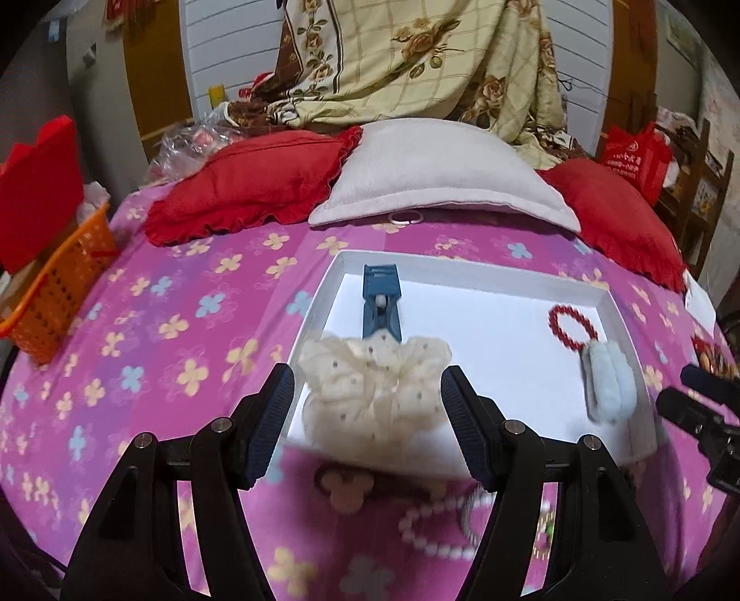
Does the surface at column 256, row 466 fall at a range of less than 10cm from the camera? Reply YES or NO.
YES

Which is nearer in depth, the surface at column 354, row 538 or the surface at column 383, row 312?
the surface at column 354, row 538

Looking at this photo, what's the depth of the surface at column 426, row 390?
approximately 19.1cm

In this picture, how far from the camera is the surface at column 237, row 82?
approximately 76.3cm

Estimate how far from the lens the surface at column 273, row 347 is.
approximately 25.5cm

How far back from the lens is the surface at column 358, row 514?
approximately 16.0cm

